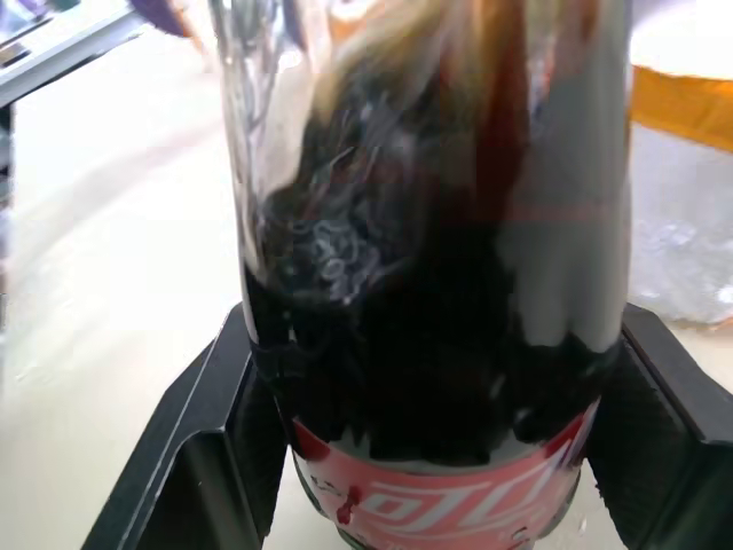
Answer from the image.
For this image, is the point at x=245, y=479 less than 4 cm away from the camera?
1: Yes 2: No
2
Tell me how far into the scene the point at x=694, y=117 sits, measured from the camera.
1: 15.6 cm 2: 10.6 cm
2
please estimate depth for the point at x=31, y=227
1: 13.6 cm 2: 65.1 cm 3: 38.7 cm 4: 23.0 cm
3
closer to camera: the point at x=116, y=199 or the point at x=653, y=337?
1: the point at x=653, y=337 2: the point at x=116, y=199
1
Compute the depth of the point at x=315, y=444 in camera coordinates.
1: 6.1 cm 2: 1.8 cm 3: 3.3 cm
1
